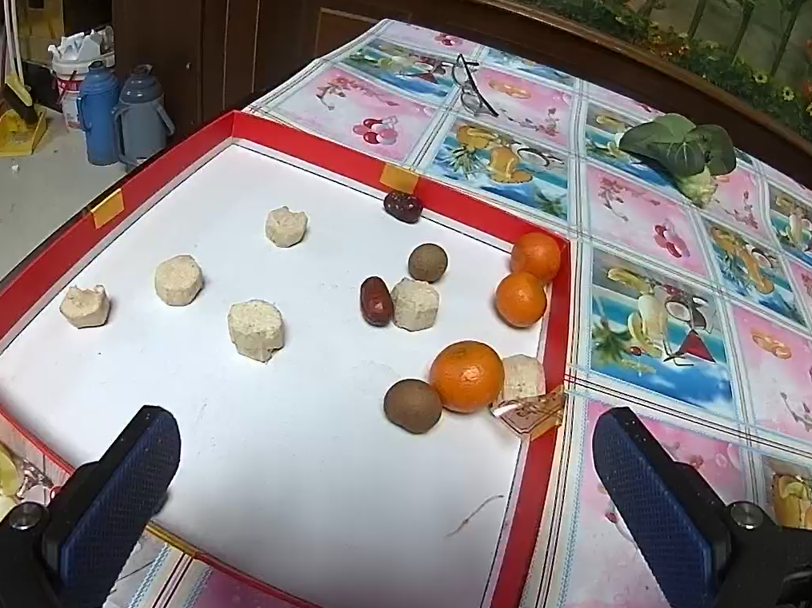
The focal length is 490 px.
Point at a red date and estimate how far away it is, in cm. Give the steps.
Position in the image: (375, 300)
Edge pixels: (376, 276), (376, 327)
Apparent size = 327 - 276 = 51 px
Physical size ≈ 2.6 cm
Depth = focal length * physical size / apparent size = 490 * 2.6 / 51 = 25.0 cm
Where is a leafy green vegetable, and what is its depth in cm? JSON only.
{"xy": [682, 150], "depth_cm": 44.6}
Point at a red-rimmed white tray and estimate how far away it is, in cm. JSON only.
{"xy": [340, 498], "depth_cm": 17.9}
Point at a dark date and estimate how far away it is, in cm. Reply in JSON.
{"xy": [402, 206], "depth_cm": 30.8}
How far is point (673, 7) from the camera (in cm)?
102.3
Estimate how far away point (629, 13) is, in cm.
106.7
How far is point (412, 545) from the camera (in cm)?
17.1
